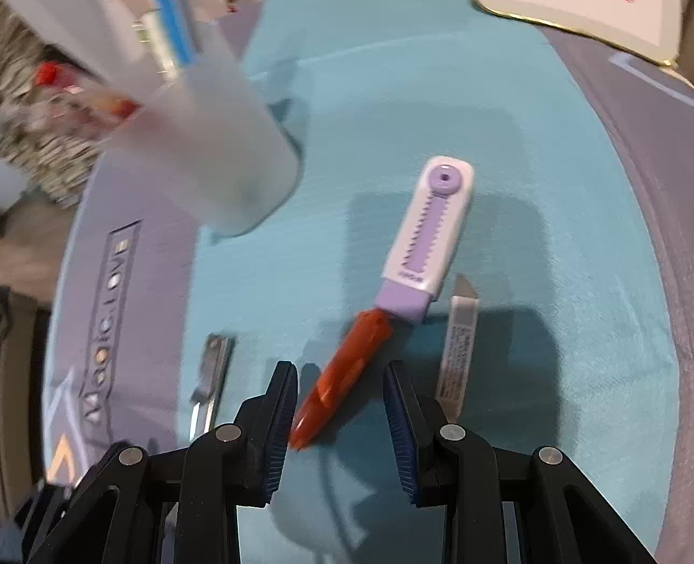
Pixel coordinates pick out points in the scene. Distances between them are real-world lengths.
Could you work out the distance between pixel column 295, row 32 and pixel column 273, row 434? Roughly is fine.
My estimate is 0.31 m.
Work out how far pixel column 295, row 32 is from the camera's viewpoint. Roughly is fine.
About 0.24 m.
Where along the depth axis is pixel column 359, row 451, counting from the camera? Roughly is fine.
0.12 m from the camera.
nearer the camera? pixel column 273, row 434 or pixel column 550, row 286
It looks like pixel column 273, row 434 is nearer.
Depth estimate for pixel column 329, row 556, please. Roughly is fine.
That's 0.11 m.
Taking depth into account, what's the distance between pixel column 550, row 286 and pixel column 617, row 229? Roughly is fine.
That's roughly 0.05 m.
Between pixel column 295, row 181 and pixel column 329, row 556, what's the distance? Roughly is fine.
Somewhere around 0.19 m.
